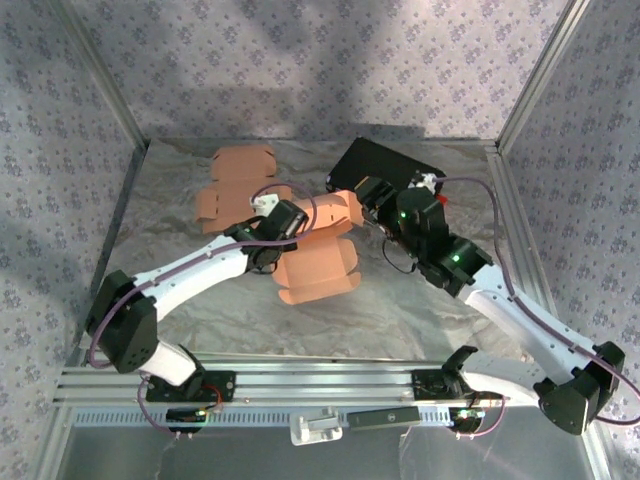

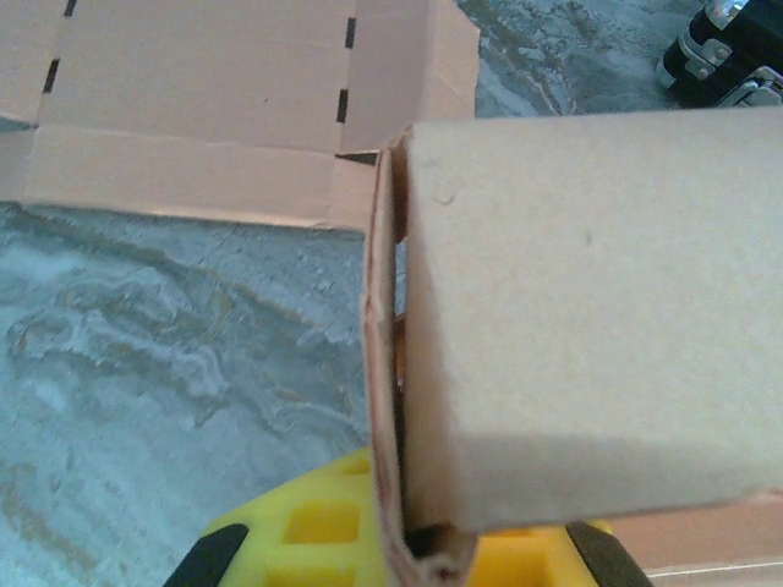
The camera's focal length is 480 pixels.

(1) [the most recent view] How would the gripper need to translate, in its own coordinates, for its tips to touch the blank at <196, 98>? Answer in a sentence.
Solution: It needs 105 mm left, 57 mm up and 189 mm forward.
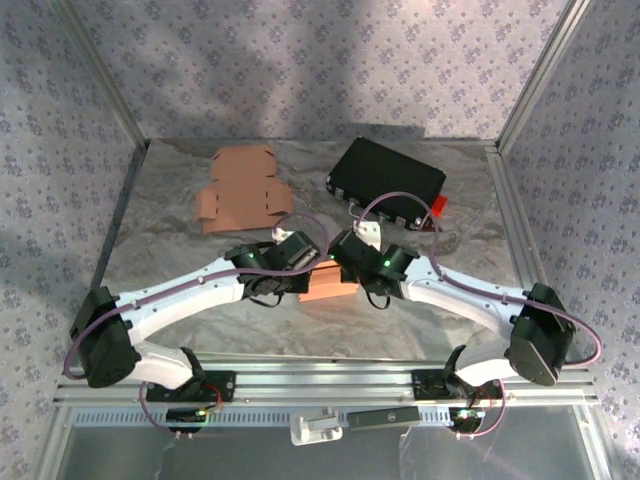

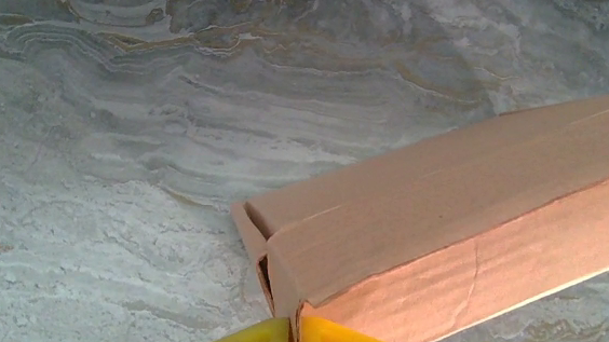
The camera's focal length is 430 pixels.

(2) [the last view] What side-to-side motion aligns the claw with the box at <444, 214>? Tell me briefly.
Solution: Probably 40 mm right.
